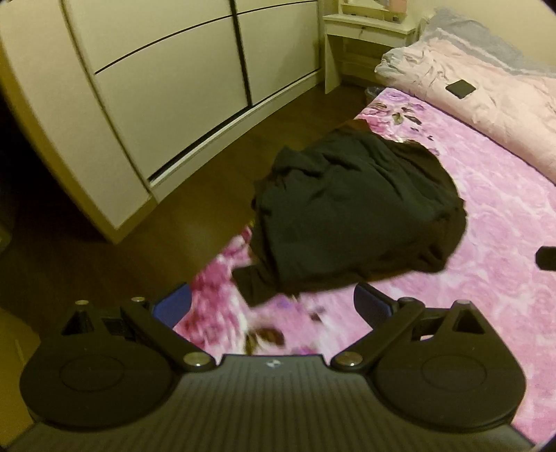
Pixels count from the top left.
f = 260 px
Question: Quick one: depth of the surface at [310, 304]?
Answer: 0.382 m

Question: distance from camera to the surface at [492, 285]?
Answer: 0.355 m

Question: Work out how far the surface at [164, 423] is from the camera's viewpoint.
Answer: 0.037 m

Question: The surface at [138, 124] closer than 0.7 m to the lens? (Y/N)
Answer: N

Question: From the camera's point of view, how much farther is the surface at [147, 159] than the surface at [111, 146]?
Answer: 0.198 m

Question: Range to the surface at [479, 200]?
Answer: 0.474 m

